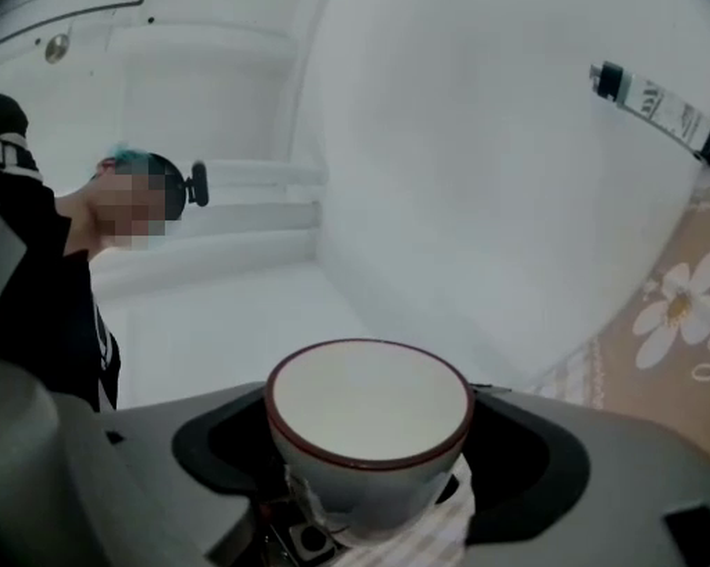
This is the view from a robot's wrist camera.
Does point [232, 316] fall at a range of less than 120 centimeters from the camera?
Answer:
yes
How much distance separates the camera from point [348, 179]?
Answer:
80.6 centimeters
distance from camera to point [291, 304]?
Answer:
93.6 centimeters
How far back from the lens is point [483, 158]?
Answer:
39.2 centimeters
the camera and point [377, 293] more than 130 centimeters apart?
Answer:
no
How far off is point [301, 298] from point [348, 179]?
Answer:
57.2 centimeters
